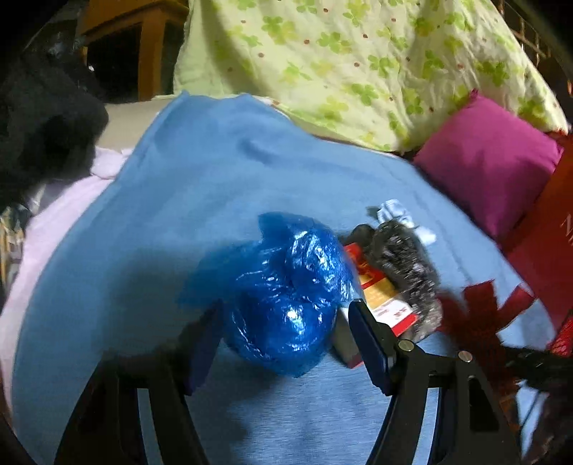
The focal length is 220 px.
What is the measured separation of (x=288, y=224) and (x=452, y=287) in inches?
8.81

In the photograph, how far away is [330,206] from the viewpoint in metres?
0.277

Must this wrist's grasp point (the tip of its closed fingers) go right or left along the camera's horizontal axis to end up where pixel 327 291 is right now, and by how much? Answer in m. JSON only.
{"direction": "right", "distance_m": 0.022}

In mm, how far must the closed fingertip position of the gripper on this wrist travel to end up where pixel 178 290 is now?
95

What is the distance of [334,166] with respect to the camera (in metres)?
0.366

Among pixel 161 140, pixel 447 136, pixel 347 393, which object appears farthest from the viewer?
pixel 447 136

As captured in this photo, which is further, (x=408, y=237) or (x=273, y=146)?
(x=273, y=146)

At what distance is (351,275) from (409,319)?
60 millimetres

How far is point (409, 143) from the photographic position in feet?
2.103

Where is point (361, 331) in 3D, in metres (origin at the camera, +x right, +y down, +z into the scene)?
(0.035, 0.039, 0.092)

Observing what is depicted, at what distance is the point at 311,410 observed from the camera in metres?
0.117

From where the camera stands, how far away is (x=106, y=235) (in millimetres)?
188

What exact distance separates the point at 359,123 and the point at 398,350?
0.703 meters

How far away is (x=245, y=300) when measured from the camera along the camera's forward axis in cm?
10.4

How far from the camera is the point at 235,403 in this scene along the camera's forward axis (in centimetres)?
11.3

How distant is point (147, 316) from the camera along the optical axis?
0.467ft

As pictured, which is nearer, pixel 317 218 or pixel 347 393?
pixel 347 393

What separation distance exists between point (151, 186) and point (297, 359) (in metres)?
0.285

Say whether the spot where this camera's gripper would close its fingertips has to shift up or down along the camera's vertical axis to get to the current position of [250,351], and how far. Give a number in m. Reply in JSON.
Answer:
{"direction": "down", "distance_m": 0.018}

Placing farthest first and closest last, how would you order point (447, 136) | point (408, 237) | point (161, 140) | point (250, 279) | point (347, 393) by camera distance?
point (447, 136) → point (161, 140) → point (408, 237) → point (347, 393) → point (250, 279)

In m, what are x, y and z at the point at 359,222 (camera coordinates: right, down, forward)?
(0.092, -0.030, 0.261)

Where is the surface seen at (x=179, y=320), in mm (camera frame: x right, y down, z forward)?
(-81, 57, 147)

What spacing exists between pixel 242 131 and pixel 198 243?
0.882ft

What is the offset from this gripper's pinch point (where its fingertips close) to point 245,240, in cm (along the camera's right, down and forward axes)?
(-3.9, -4.0, 8.4)

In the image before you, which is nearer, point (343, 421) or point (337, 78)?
point (343, 421)

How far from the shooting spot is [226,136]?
1.161ft

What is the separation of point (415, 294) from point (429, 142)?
22.19 inches
